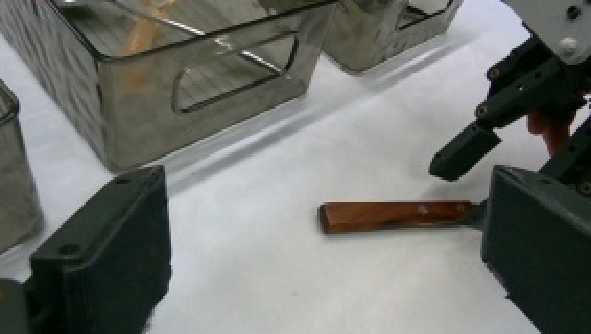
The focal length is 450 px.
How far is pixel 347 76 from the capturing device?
35.0cm

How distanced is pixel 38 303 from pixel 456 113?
333 millimetres

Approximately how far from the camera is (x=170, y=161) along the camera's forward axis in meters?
0.25

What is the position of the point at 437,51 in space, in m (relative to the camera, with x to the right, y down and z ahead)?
(0.128, -0.104, 0.407)

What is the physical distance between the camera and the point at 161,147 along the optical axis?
246mm

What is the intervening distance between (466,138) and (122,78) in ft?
0.61

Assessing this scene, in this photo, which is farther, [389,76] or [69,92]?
[389,76]

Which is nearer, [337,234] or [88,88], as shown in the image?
[88,88]

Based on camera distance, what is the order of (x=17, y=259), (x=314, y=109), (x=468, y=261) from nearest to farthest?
1. (x=17, y=259)
2. (x=468, y=261)
3. (x=314, y=109)

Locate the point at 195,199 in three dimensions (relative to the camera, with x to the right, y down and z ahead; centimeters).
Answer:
(-5.4, 1.7, 24.3)

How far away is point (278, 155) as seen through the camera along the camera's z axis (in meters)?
0.28

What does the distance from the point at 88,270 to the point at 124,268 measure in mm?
11

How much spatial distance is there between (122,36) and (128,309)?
280mm

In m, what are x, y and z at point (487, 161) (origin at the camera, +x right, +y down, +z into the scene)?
(0.136, -0.004, 0.320)

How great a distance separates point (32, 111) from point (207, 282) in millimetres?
145

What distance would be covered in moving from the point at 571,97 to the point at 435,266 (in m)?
0.11

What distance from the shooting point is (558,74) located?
0.733ft

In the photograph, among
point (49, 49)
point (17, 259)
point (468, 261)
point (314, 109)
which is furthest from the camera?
point (314, 109)

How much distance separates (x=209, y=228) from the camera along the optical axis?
233mm

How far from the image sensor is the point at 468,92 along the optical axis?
37.4 centimetres

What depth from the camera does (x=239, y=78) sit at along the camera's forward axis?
0.31 m

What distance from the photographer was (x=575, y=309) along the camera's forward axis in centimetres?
7.5

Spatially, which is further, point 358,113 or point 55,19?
point 358,113
